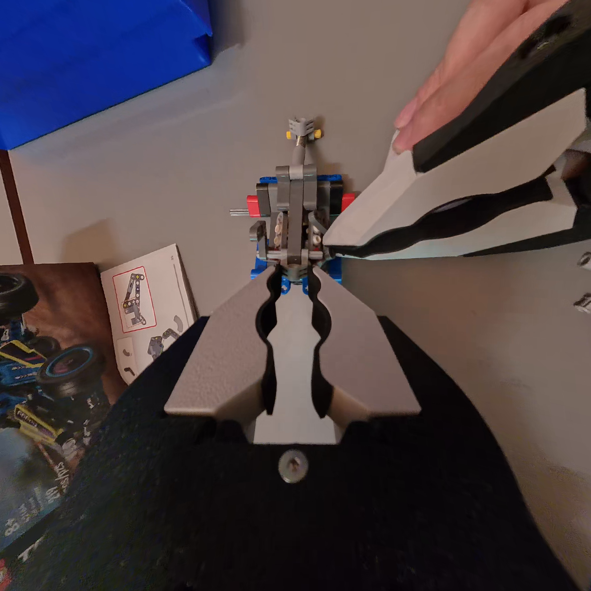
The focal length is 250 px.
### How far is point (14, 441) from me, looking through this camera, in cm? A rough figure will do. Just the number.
18

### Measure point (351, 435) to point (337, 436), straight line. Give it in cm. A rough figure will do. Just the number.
15

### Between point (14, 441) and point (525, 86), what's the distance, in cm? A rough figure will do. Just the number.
32

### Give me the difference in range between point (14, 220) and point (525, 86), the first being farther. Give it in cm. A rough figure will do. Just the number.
22

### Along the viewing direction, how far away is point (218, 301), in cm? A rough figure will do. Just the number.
22

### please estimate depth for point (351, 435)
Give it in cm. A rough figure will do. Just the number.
6

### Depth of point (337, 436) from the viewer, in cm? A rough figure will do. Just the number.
19

